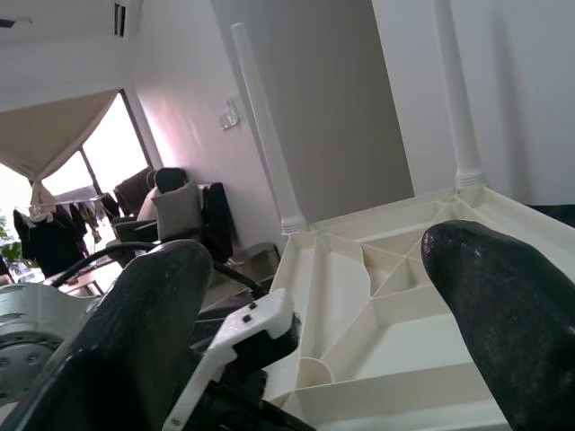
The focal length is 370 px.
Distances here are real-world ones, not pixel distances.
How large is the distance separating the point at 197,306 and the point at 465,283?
0.216ft

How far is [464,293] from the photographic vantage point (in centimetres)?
8.1

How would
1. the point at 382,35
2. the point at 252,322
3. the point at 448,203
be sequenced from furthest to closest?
the point at 382,35, the point at 448,203, the point at 252,322

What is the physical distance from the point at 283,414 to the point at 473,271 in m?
0.168

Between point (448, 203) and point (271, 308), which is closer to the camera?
point (271, 308)

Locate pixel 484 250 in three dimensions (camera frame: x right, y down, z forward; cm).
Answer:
(4.0, 0.9, 7.5)

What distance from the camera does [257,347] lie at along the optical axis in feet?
0.602

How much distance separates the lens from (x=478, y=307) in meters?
0.076

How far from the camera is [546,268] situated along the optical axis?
6.7cm

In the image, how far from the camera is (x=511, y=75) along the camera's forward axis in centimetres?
59.4

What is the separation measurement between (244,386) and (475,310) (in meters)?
0.158

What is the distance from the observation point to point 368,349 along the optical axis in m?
0.298

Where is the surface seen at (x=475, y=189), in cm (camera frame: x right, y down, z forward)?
(30.0, -3.1, 59.0)

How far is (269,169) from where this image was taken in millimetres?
638

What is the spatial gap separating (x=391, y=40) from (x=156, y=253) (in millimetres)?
871

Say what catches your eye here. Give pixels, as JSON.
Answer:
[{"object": "ribbed underside", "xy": [387, 314]}]

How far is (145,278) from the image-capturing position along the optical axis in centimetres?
7.0

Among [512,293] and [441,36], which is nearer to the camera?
[512,293]
